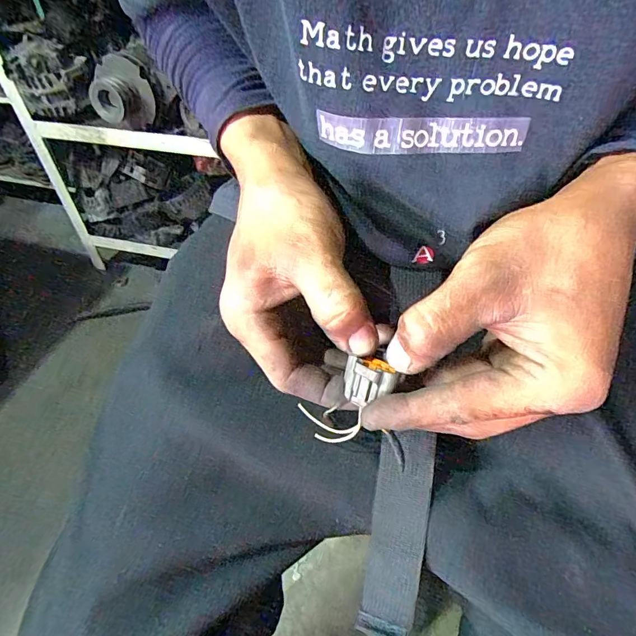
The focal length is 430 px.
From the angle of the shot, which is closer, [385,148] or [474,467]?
[385,148]

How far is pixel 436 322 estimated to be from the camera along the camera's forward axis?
17.8 centimetres

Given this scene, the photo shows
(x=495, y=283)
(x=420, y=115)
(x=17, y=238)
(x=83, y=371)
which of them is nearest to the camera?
(x=495, y=283)

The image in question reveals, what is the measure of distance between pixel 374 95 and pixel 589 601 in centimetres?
28.9

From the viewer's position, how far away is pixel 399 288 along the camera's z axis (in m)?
0.28

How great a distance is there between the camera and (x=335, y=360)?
265 mm

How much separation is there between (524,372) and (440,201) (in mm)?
101

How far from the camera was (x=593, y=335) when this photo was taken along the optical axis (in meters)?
0.17

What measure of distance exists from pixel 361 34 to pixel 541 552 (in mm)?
293

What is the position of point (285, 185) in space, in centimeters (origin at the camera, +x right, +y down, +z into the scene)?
(-1.6, -6.8, 21.8)

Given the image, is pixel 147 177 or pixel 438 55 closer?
pixel 438 55

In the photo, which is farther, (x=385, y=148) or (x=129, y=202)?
(x=129, y=202)

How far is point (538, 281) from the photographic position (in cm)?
17.3

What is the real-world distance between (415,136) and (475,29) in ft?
0.16

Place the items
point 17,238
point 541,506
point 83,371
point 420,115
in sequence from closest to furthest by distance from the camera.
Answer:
point 420,115 → point 541,506 → point 83,371 → point 17,238

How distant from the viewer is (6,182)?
5.456 feet

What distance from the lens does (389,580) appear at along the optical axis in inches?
9.93

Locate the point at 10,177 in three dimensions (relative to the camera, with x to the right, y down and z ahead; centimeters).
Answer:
(-122.3, -55.9, 169.8)

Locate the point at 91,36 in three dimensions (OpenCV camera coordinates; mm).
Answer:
(-561, -697, 1055)

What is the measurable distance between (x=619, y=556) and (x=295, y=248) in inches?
9.55

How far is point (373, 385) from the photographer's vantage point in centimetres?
21.1

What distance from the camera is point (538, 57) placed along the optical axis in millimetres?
191
